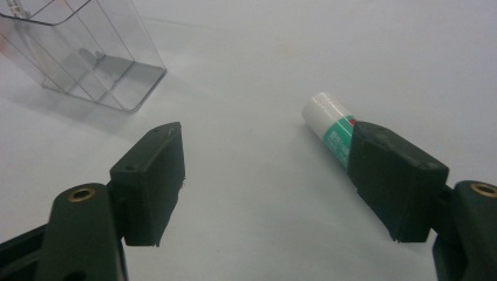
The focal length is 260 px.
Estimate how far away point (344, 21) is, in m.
0.251
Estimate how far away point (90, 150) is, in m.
0.205
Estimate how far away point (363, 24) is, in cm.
24.6
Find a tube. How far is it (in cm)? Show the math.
Location: (332, 125)
Endpoints: (321, 139), (350, 114)
Apparent span = sqrt((350 - 321)**2 + (139 - 114)**2) = 38 px
Actual span ~ 2.4 cm
Depth = focal length * actual span / apparent span = 260 * 2.4 / 38 = 16.4 cm
